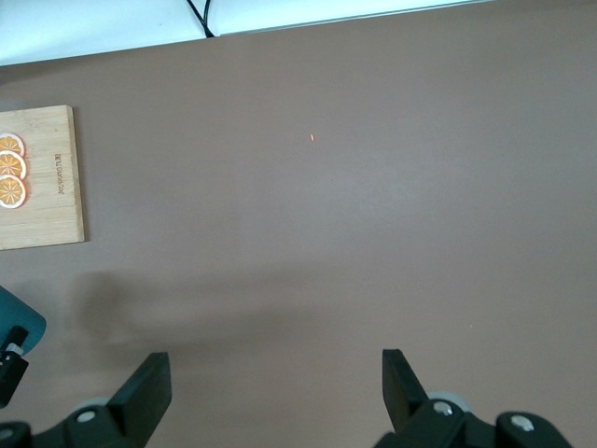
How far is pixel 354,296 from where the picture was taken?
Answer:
60.6 cm, roughly.
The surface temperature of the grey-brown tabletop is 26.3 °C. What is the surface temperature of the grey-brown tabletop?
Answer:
The surface temperature of the tabletop is 26.3 °C.
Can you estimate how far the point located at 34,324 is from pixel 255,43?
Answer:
~54.7 cm
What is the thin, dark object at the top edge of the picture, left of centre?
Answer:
A black cable
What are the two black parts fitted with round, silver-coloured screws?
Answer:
Robot gripper fingers
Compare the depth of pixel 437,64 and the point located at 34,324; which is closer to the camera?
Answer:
Looks like the point located at 34,324.
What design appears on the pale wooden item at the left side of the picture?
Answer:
Orange slices
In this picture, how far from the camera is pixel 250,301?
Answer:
Looks like 61.5 cm.
